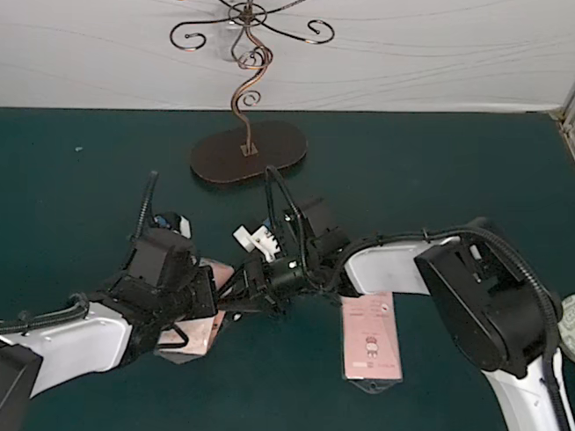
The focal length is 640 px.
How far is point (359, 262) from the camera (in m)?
0.781
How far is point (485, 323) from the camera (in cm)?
59.4
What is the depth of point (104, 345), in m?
0.630
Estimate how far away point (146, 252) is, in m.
0.742
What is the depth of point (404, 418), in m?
0.900
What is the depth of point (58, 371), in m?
0.557
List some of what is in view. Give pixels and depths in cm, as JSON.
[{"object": "brown metal hook stand", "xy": [262, 151], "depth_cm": 116.8}]
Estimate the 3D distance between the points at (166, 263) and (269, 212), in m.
0.280
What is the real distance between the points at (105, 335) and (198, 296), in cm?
23.6
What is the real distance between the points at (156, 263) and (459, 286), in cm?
32.9
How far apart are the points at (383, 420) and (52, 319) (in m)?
0.521
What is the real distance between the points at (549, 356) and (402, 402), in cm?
34.7
